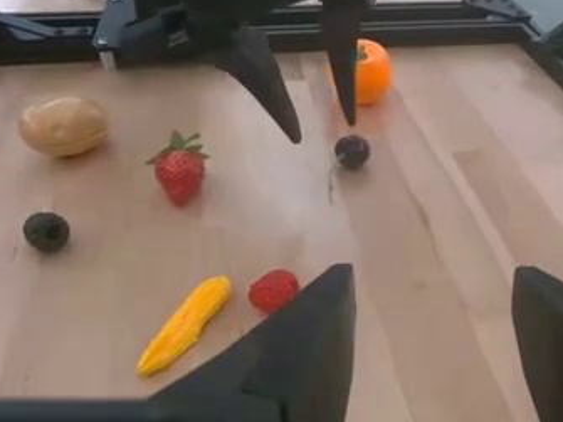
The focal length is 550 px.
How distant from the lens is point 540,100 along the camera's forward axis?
472mm

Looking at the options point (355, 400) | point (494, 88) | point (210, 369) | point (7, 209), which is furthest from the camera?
point (494, 88)

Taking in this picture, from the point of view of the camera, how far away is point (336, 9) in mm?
299

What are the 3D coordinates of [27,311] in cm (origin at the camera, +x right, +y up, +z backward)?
(-13.2, -5.4, -31.4)

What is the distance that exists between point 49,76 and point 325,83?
241 millimetres

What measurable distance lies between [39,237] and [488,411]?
0.266m

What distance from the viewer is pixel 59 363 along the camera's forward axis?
28.8 cm

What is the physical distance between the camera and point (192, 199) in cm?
38.0

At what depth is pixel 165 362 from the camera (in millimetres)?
281

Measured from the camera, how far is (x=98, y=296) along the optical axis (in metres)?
0.319

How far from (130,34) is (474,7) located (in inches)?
16.54

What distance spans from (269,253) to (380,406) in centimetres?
11.9

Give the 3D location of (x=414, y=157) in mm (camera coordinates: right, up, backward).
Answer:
(103, 42, -409)

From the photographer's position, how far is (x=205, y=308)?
0.300 meters

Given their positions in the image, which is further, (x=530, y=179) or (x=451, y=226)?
(x=530, y=179)

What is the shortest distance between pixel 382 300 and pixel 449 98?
24.6 cm

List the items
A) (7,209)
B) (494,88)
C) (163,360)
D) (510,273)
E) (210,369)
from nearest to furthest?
(210,369) < (163,360) < (510,273) < (7,209) < (494,88)

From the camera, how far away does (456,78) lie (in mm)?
504

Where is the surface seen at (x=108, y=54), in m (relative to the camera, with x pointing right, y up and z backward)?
(-0.151, 0.140, -0.516)

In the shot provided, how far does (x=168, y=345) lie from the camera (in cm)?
28.5

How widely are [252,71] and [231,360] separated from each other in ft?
0.897

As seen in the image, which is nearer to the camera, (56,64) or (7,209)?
(7,209)

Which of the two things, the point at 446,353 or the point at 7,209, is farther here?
the point at 7,209
